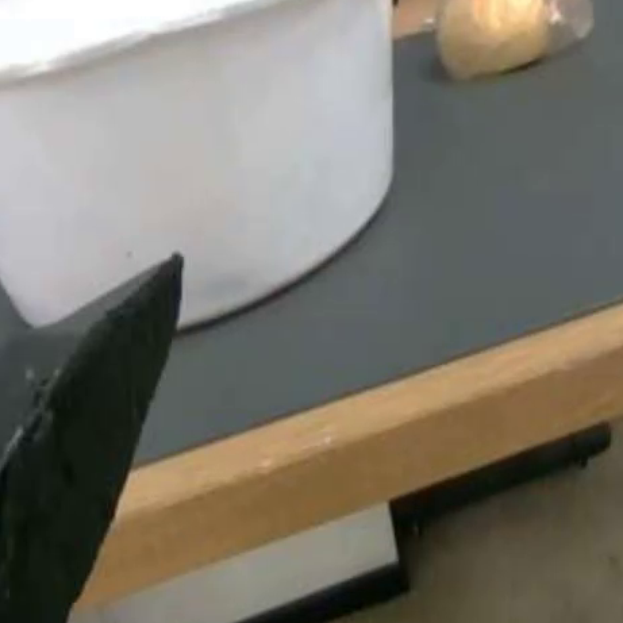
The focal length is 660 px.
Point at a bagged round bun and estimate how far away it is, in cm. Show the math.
Position in the image: (495, 16)
Edge pixels: (442, 8), (549, 8)
Apparent span = 549 − 442 = 107 px
Physical span ≈ 7.0 cm
Depth = focal length × physical span ÷ apparent span = 660 × 7.0 ÷ 107 = 43.2 cm
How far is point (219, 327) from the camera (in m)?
0.277
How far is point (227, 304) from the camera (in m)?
0.275
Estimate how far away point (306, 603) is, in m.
1.128
